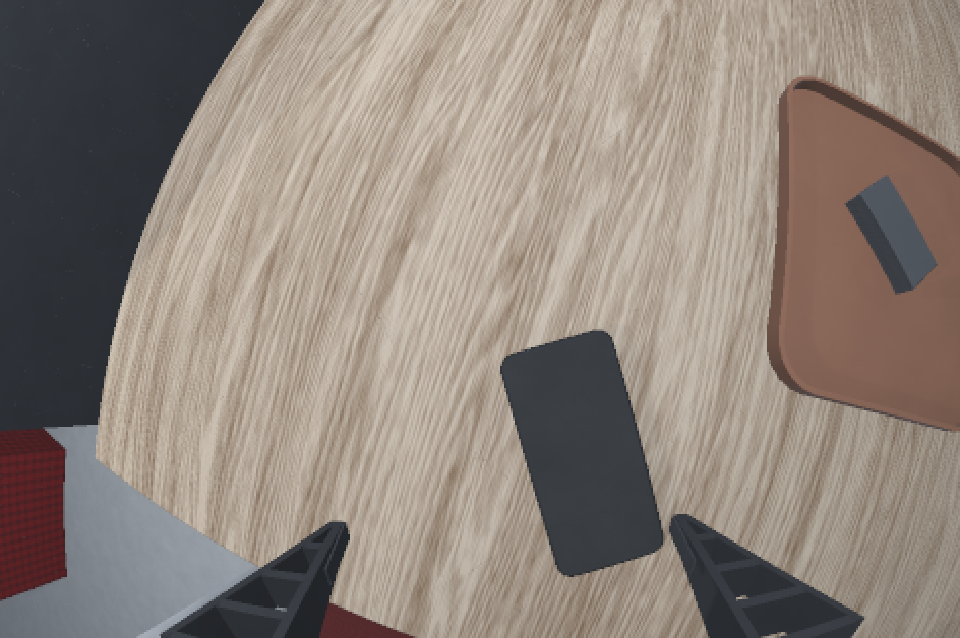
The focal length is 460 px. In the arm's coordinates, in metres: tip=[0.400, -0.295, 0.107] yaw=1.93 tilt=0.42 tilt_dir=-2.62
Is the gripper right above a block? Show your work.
Block: at (891, 234)
Going straight down, the gripper lands at: (525, 456)
Gap right in the picture ≈ 0.266 m
Gap up in the picture ≈ 0.142 m
Picture right, in the arm's axes = (cos(yaw), sin(yaw)) = (cos(1.93), sin(1.93)) = (-0.352, 0.936)
Picture up, in the arm's axes = (-sin(yaw), cos(yaw)) = (-0.936, -0.352)
Move = gap right · picture right + gap up · picture up = 0.266 · (-0.352, 0.936) + 0.142 · (-0.936, -0.352) = (-0.227, 0.199) m
Goal = tip + move = (0.400, -0.295) + (-0.227, 0.199) = (0.173, -0.096) m
Distance to move = √((-0.227)² + 0.199²) = 0.302 m
Lined up (within 0.02 m)? 0.302 ≥ 0.02, so no
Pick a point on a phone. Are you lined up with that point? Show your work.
Phone: at (582, 452)
Going straight down, the gripper lands at: (525, 456)
Gap right in the picture ≈ 0.034 m
Gap up in the picture ≈ 0.003 m
Picture right, in the arm's axes = (cos(yaw), sin(yaw)) = (cos(1.93), sin(1.93)) = (-0.352, 0.936)
Picture up, in the arm's axes = (-sin(yaw), cos(yaw)) = (-0.936, -0.352)
Move = gap right · picture right + gap up · picture up = 0.034 · (-0.352, 0.936) + 0.003 · (-0.936, -0.352) = (-0.015, 0.031) m
Goal = tip + move = (0.400, -0.295) + (-0.015, 0.031) = (0.385, -0.264) m
Distance to move = √((-0.015)² + 0.031²) = 0.034 m
Lined up (within 0.02 m)? 0.034 ≥ 0.02, so no
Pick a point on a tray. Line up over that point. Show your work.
Tray: at (849, 281)
Going straight down, the gripper lands at: (525, 456)
Gap right in the picture ≈ 0.235 m
Gap up in the picture ≈ 0.111 m
Picture right, in the arm's axes = (cos(yaw), sin(yaw)) = (cos(1.93), sin(1.93)) = (-0.352, 0.936)
Picture up, in the arm's axes = (-sin(yaw), cos(yaw)) = (-0.936, -0.352)
Move = gap right · picture right + gap up · picture up = 0.235 · (-0.352, 0.936) + 0.111 · (-0.936, -0.352) = (-0.187, 0.181) m
Goal = tip + move = (0.400, -0.295) + (-0.187, 0.181) = (0.213, -0.114) m
Distance to move = √((-0.187)² + 0.181²) = 0.260 m
Already lined up (within 0.02 m)? 0.260 ≥ 0.02, so no
